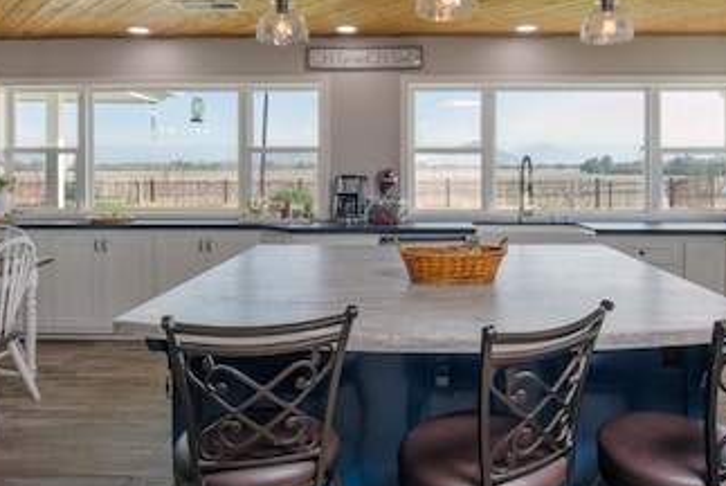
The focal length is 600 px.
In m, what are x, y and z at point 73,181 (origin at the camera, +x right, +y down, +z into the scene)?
(-2.57, -0.59, 5.47)

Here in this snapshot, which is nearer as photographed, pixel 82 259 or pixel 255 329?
pixel 255 329

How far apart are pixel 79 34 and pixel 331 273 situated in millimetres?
3830

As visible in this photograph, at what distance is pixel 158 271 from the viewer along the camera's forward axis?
4948 millimetres

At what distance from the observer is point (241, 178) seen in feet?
17.4

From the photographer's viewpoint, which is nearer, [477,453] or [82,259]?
[477,453]

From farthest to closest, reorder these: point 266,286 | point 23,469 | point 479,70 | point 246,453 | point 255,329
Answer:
point 479,70, point 23,469, point 266,286, point 246,453, point 255,329

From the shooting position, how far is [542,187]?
16.6 feet

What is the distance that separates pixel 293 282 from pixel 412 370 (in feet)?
1.89

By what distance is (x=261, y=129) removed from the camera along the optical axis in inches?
207

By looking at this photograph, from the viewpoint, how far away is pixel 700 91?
4.81 meters

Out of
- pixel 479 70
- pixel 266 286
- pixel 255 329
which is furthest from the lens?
pixel 479 70

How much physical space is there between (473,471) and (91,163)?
4.85 metres

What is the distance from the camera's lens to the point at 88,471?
116 inches

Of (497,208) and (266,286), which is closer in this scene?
(266,286)

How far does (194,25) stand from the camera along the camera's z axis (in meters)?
4.62

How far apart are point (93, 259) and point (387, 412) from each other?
3.66 metres

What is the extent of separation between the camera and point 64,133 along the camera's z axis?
543 centimetres

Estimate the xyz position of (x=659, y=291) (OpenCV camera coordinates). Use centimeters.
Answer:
(107, 16, 211)

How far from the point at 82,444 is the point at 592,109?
4.35 metres

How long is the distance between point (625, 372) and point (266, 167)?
3.85 meters

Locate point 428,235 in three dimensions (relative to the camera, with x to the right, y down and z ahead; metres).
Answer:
(0.50, -0.08, 4.46)

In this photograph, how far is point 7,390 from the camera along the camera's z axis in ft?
13.0
